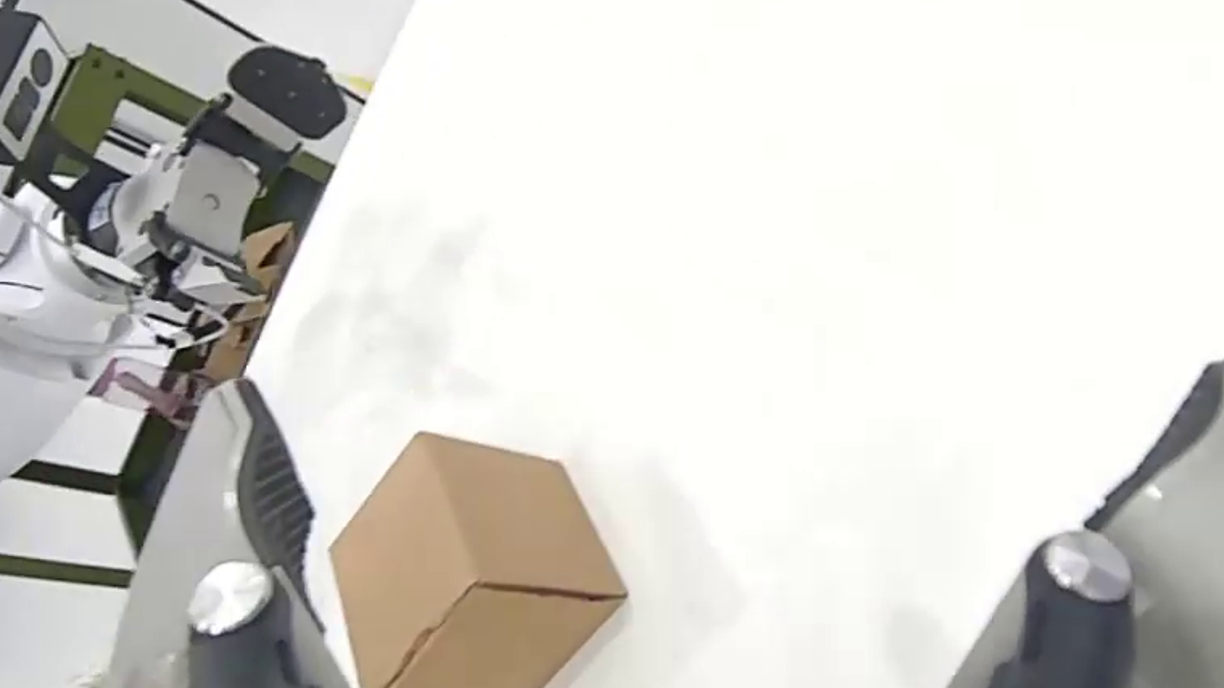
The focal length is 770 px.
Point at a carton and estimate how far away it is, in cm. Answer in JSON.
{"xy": [475, 569], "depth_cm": 27.9}
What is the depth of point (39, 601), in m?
2.72
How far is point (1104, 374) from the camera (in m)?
0.23
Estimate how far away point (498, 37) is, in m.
0.55
